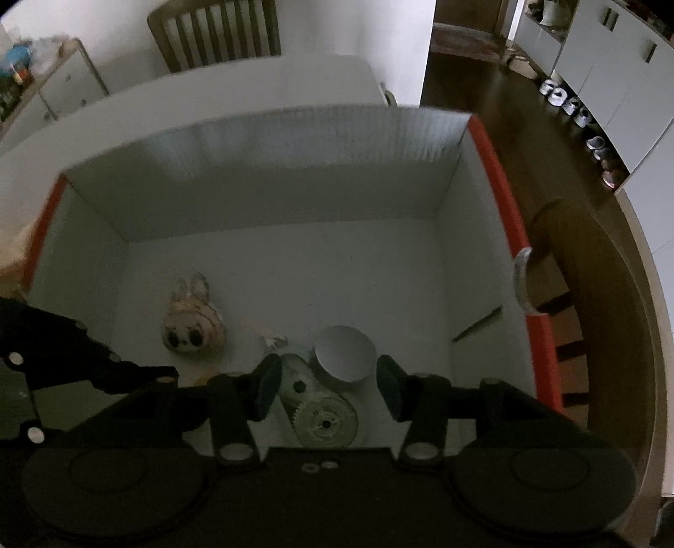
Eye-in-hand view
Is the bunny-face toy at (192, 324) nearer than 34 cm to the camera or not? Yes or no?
Yes.
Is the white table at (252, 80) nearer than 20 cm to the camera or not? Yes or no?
No.
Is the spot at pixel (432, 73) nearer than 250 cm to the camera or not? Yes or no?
Yes.
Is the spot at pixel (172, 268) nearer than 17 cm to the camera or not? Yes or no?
No.
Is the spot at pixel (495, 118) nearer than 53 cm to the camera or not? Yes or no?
No.
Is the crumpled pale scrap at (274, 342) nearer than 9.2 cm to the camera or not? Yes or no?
No.
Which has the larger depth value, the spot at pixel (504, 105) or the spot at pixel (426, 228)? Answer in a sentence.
Of the spot at pixel (504, 105) and the spot at pixel (426, 228), the camera is farther from the spot at pixel (504, 105).
